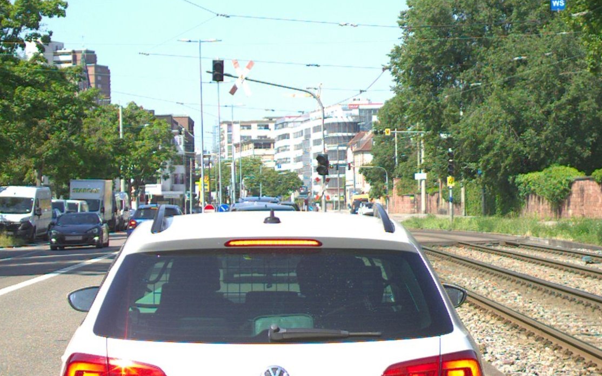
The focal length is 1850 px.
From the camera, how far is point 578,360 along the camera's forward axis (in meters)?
16.6

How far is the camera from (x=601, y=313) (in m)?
23.8

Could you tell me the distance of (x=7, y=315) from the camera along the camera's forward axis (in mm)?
23776

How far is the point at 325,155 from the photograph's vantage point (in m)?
64.8

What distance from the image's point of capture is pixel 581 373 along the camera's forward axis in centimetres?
1557

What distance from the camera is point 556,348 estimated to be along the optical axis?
18.1 meters

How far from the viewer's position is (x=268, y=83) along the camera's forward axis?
6493cm

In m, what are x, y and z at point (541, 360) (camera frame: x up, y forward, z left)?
(-1.52, 16.39, -2.14)

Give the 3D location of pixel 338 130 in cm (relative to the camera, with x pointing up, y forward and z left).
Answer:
(200, 6466, -129)

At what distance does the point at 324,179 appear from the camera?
2557 inches

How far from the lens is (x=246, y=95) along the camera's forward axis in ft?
212
